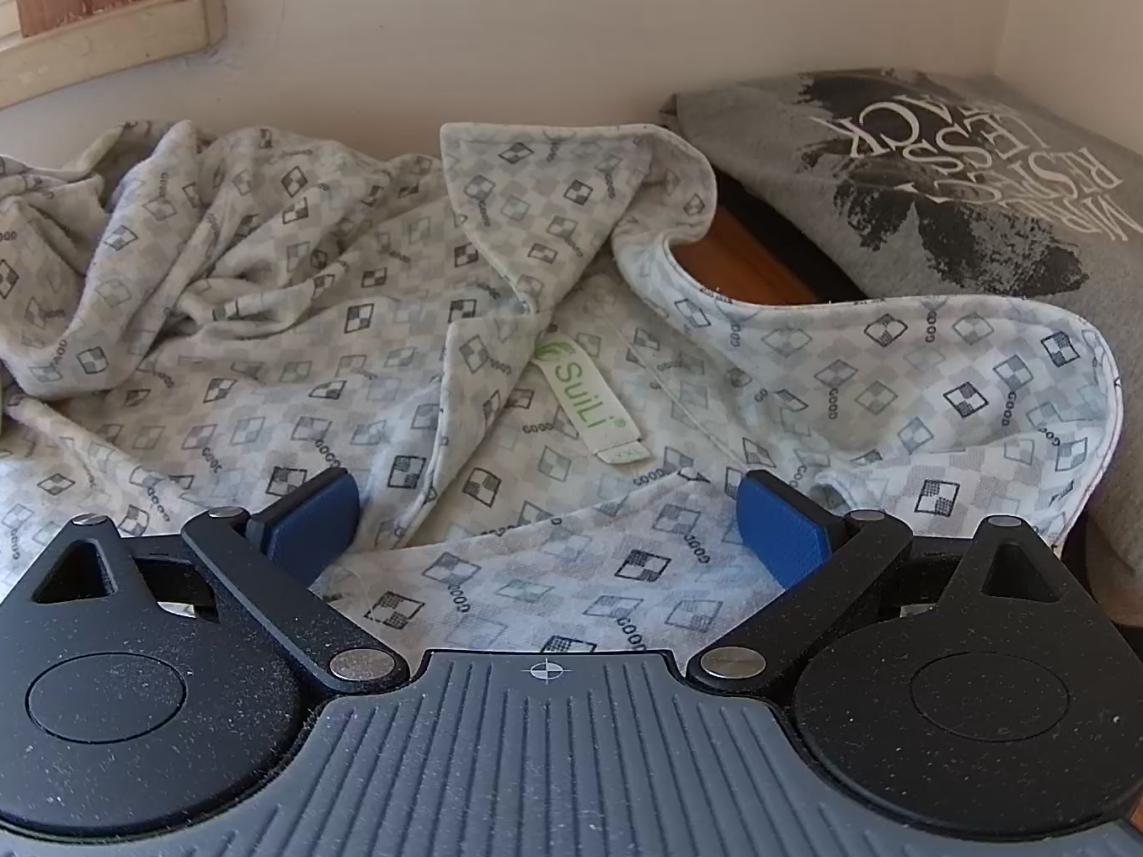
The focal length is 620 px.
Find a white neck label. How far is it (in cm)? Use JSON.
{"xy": [585, 396], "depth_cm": 21.3}
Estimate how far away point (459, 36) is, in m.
0.338
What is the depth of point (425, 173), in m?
0.338
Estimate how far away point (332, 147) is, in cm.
29.7
